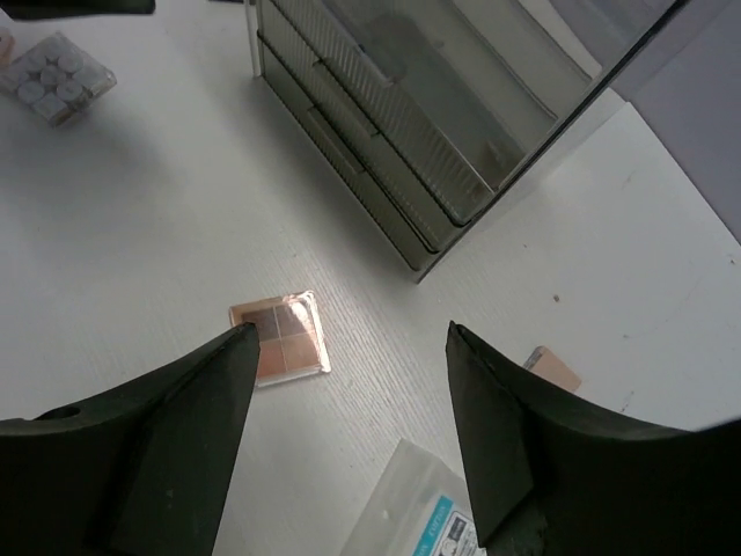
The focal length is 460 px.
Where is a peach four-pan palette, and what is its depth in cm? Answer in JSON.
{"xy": [278, 338], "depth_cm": 35.8}
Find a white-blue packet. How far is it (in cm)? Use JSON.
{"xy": [428, 516], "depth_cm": 32.0}
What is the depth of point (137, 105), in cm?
40.0
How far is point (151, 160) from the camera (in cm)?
38.8
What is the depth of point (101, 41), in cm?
41.3
